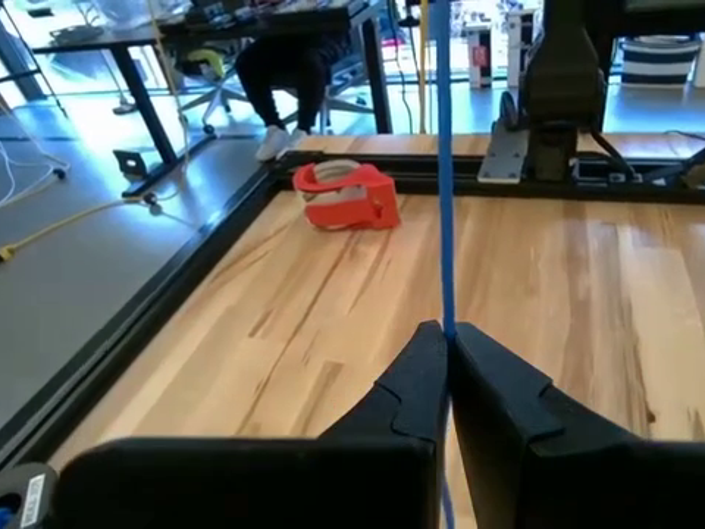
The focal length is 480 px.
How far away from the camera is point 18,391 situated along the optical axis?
1.78 metres

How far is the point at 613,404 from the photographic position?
0.33m

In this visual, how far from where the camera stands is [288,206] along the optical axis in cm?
66.3

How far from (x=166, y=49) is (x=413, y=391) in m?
2.60

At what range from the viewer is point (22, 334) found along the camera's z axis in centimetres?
205.6

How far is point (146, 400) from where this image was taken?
430mm

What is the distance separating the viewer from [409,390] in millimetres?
71

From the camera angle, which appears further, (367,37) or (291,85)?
(291,85)

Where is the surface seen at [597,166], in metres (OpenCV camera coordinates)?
(0.300, -0.120, 0.559)

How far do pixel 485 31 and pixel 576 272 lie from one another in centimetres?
325.4

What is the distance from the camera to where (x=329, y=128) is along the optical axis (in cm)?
306.4

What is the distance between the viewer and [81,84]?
4395 millimetres

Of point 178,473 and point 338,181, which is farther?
point 338,181

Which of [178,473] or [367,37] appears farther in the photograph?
[367,37]

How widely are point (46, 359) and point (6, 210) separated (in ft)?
5.63

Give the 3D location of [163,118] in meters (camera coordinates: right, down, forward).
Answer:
(-1.346, -1.051, 3.547)

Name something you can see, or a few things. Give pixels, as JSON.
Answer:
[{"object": "cord", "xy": [447, 165]}]

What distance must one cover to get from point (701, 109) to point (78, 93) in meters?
5.02
